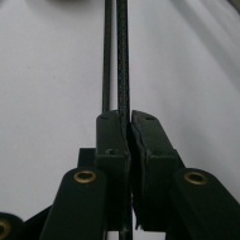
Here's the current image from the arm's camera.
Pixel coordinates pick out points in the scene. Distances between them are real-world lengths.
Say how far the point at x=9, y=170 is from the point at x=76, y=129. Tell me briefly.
Straight line: 0.051 m.
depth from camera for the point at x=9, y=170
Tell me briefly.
Roughly 0.172 m.
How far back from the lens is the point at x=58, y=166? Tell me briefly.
Approximately 0.170 m.
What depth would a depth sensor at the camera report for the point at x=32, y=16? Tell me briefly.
Somewhere near 0.208 m.
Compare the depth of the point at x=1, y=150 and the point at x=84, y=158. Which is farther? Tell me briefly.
The point at x=1, y=150 is the more distant one.
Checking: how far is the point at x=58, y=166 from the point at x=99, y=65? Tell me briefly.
Around 0.073 m, point to point.
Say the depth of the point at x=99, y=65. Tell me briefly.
0.189 m.
